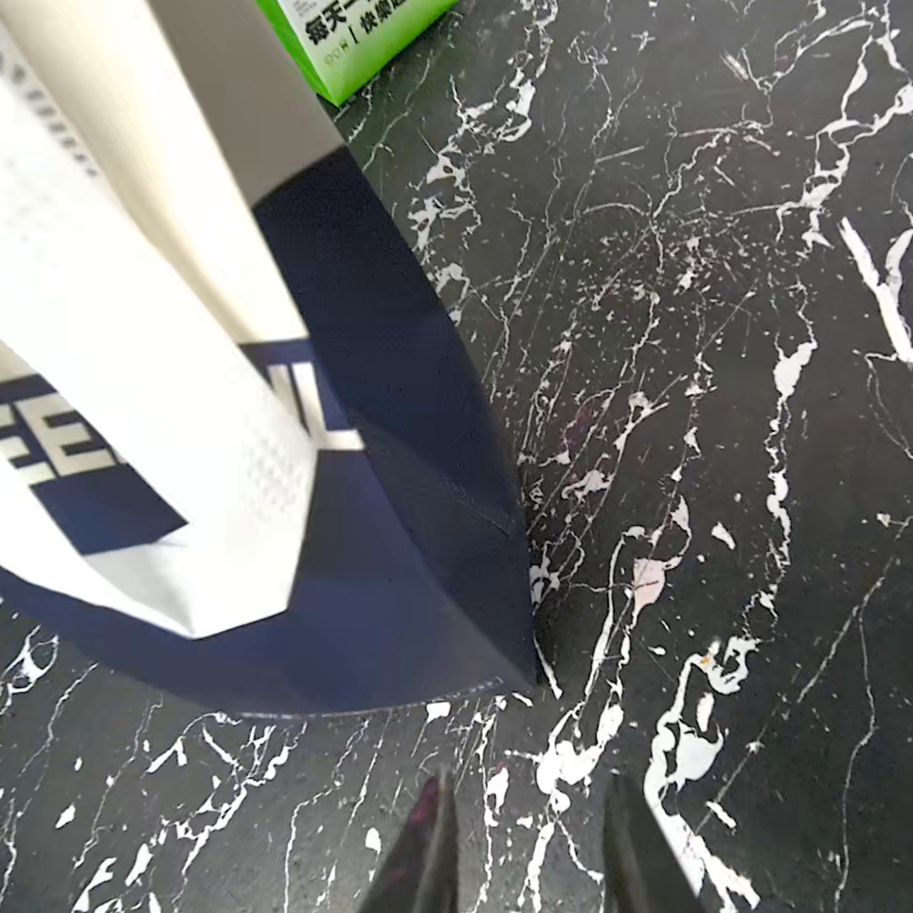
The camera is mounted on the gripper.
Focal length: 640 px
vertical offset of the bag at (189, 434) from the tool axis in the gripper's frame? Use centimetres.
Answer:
You'd move 4.6 cm up.
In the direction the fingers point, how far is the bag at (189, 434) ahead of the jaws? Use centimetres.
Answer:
Roughly 2.5 cm.
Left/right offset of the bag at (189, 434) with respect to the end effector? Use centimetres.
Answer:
It comes to 5.3 cm left.
